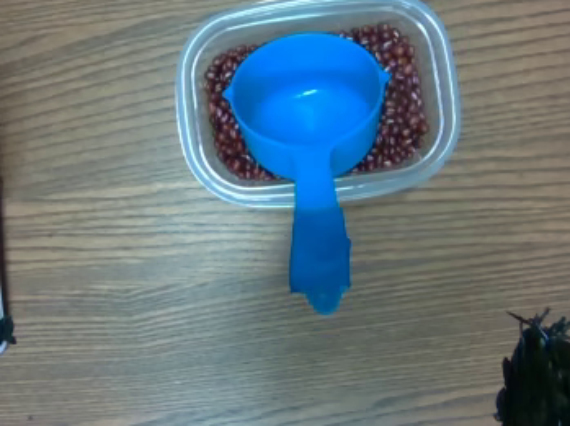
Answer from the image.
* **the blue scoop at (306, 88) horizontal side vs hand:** right
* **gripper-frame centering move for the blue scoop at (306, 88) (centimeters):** right 2.9 and down 2.7
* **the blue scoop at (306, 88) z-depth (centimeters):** 33.2
